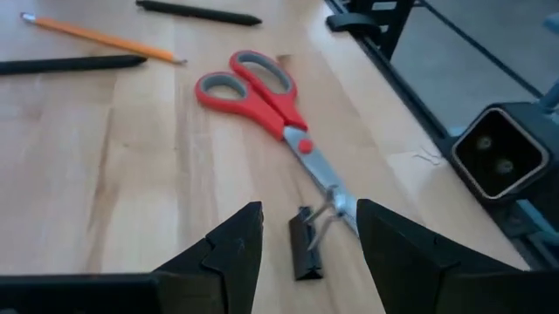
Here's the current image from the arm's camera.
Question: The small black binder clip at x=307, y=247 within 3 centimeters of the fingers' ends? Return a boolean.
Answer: False

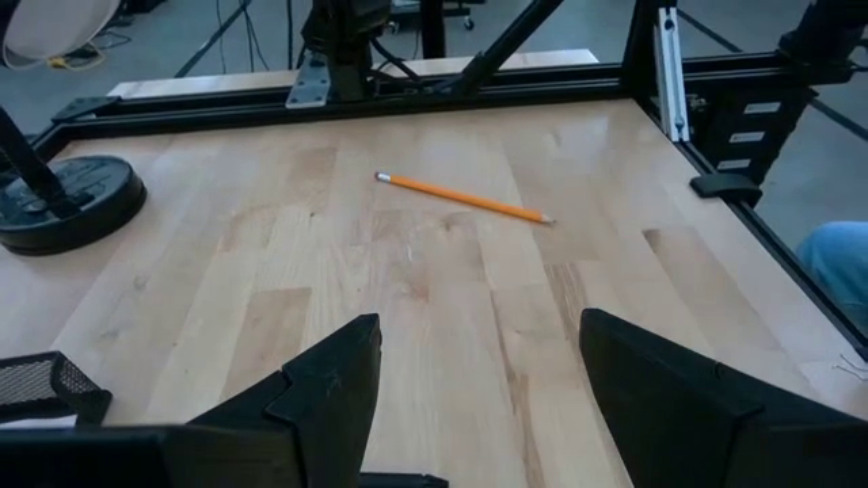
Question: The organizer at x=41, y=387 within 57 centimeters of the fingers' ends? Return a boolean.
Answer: True

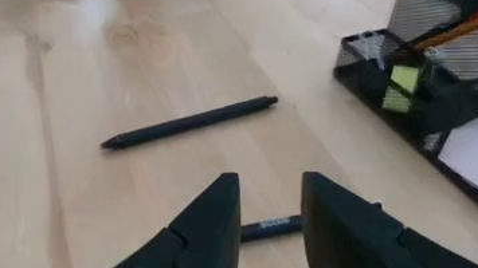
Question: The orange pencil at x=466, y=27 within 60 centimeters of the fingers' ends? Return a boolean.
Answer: True

